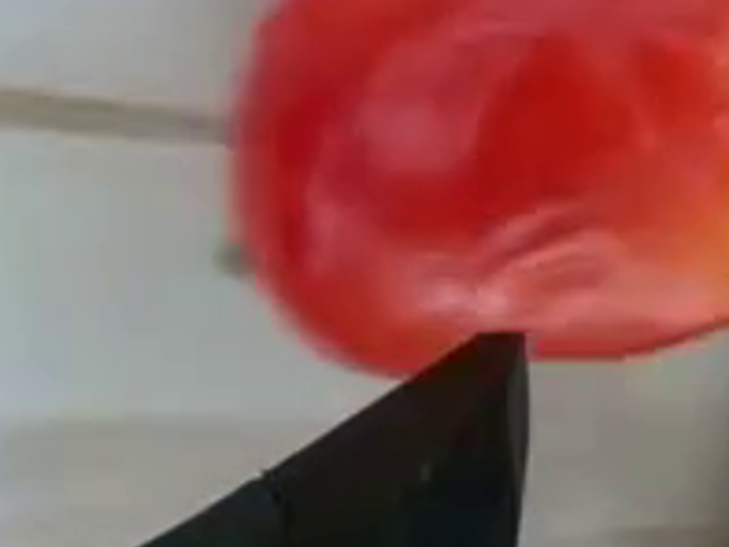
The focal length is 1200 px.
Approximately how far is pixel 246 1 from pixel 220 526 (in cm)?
10.6

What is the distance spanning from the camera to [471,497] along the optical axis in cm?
8.9

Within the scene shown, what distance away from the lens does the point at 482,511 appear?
0.092 meters

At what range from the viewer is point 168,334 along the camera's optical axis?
0.633ft

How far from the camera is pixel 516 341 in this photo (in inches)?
4.08

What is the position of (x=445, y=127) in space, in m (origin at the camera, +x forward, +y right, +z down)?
(0.134, 0.009, -0.016)

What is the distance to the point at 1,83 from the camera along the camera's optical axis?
0.168 metres

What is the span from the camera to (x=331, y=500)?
0.250 ft

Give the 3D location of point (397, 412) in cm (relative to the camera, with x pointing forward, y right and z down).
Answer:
(9.0, 0.3, 1.0)

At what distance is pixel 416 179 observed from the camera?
0.135 meters

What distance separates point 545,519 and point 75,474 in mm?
83

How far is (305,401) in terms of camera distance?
20.5 cm

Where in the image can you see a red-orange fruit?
(693, 79)
